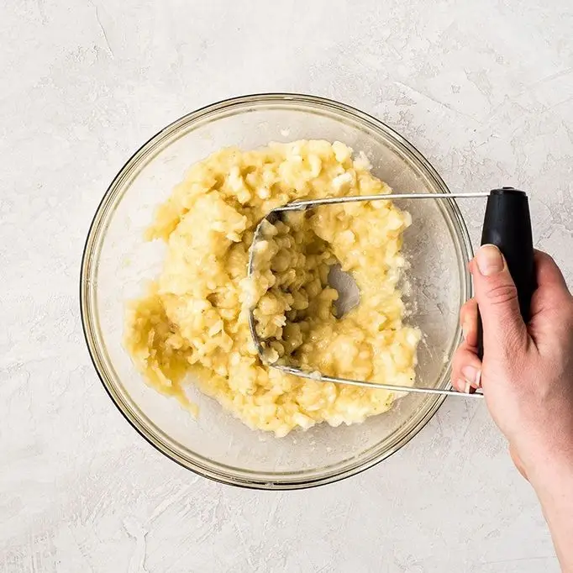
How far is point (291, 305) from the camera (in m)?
0.644
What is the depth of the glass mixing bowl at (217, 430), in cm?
65.6
